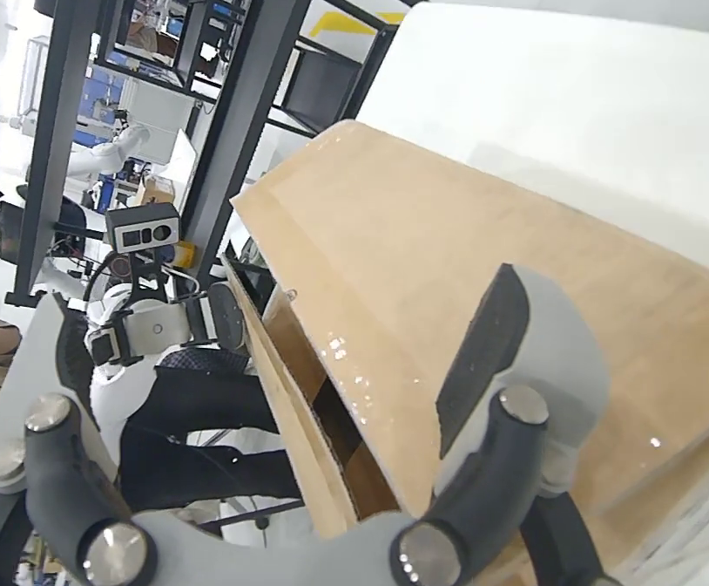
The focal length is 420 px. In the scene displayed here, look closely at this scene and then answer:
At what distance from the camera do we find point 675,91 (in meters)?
0.293

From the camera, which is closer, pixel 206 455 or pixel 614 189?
pixel 614 189

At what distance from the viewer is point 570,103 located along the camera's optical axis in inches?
14.12

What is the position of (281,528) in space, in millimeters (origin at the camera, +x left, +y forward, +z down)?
(265, 1601, 869)

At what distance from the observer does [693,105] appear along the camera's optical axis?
283 millimetres

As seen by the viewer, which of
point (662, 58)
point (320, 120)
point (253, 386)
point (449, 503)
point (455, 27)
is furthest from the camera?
point (320, 120)

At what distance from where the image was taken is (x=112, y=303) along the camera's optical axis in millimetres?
370

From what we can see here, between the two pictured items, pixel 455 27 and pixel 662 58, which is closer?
pixel 662 58

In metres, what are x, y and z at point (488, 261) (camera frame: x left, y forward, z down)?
(-0.056, 0.181, -0.012)

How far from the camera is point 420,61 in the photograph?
531 millimetres

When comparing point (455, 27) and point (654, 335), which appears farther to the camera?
point (455, 27)

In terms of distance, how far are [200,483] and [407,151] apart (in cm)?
95.2

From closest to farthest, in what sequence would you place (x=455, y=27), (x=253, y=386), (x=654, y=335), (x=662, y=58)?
(x=654, y=335) < (x=662, y=58) < (x=455, y=27) < (x=253, y=386)

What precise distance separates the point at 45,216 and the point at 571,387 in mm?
924

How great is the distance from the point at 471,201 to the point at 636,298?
8.2 cm

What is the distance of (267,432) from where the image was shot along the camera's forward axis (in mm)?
1223

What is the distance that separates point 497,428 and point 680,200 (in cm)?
29.5

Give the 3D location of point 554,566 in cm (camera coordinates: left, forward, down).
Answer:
(-3.3, 7.7, 4.6)

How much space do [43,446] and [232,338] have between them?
0.295 m

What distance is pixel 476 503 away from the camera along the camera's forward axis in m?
0.069

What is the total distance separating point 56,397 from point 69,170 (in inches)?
67.27

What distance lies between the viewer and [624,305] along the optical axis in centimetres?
14.7

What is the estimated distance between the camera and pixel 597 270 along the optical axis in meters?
0.157
